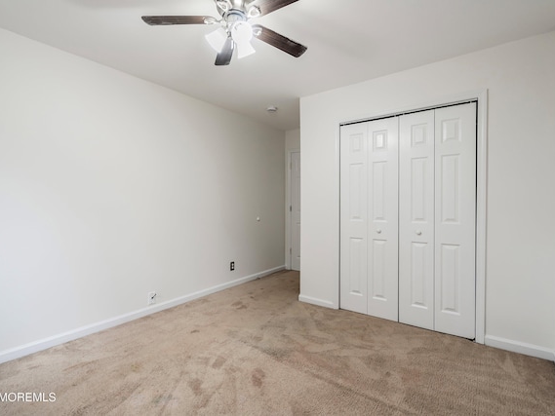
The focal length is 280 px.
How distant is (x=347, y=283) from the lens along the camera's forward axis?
10.4 ft

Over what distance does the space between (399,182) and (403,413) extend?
192 cm

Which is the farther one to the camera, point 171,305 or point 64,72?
point 171,305

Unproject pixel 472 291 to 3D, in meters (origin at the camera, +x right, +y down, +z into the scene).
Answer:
(1.67, 0.72, 2.47)

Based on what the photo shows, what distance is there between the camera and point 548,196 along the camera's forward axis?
7.09 ft

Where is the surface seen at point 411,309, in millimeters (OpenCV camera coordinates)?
(1285, 978, 2769)

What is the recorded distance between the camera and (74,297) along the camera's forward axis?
8.04ft

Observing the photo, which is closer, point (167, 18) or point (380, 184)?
point (167, 18)

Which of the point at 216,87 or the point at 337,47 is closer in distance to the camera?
the point at 337,47

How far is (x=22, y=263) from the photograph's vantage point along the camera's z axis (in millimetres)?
2163

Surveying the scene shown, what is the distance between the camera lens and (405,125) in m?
2.79

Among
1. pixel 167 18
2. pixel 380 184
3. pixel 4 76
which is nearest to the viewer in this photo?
pixel 167 18

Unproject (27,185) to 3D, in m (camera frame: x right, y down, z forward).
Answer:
(-1.97, -0.18, 2.19)

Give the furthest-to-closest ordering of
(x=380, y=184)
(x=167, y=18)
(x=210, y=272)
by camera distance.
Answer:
1. (x=210, y=272)
2. (x=380, y=184)
3. (x=167, y=18)

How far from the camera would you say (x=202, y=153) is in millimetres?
3600

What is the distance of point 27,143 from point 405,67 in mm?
3310

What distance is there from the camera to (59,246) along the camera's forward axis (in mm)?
2360

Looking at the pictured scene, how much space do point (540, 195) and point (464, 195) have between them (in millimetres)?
478

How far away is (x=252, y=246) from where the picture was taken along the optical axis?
4363 millimetres

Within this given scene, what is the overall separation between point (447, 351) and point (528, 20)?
249cm

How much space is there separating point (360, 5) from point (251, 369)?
2571mm

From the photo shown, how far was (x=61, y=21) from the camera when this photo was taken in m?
2.00

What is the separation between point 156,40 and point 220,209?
2129mm
